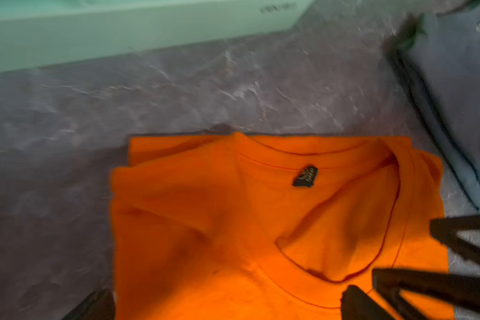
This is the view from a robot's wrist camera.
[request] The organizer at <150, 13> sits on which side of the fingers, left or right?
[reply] For the organizer at <150, 13>, it's left.
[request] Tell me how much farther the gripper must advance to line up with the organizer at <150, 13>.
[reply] Looks like 10.1 centimetres.
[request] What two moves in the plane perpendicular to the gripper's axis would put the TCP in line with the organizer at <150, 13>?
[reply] Go 4.5 centimetres left and 9.9 centimetres up.
